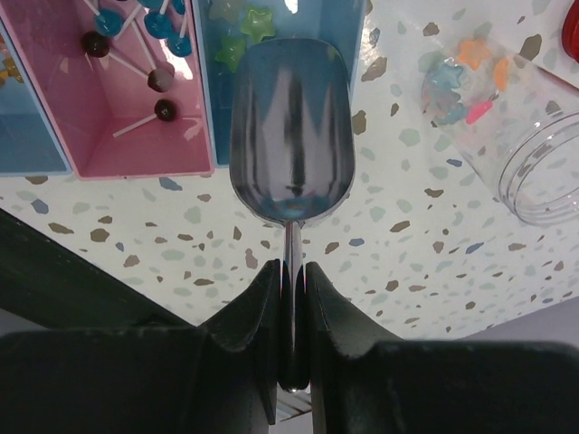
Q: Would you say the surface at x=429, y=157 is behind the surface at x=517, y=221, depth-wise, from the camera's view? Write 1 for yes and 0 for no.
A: 0
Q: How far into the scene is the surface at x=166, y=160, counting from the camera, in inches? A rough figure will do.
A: 8 inches
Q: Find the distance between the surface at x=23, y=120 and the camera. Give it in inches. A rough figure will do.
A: 8 inches
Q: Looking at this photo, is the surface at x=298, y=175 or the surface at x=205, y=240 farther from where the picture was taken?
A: the surface at x=205, y=240
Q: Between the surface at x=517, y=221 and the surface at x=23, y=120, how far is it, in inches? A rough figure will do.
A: 17 inches
